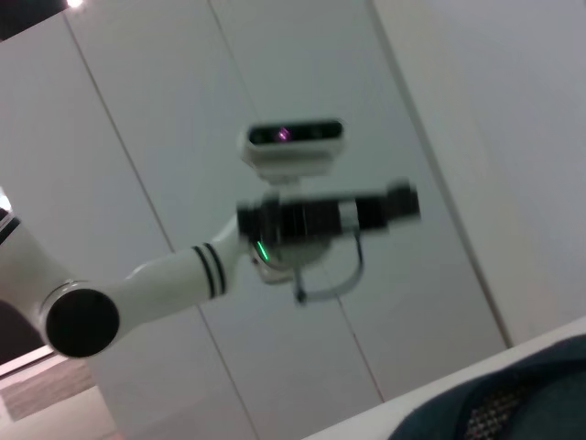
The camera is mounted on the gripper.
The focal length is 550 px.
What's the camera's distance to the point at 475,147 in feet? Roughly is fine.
Approximately 3 ft

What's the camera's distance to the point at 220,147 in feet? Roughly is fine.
Approximately 4 ft

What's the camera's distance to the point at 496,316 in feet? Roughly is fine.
Approximately 5 ft

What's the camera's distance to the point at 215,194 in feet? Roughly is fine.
Approximately 4 ft

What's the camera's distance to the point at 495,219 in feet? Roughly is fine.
Approximately 4 ft

